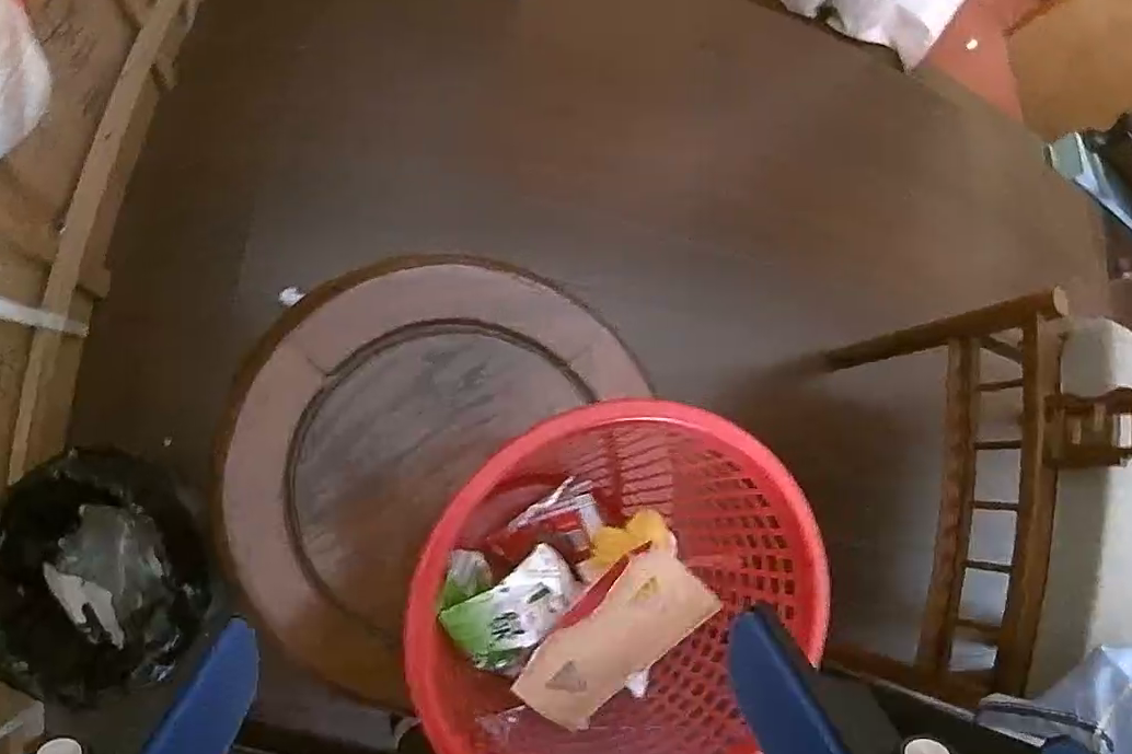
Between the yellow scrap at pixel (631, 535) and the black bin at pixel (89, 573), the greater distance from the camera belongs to the black bin.
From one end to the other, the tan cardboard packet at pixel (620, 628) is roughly 12.0 cm.
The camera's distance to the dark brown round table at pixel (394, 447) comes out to 45.9 cm.
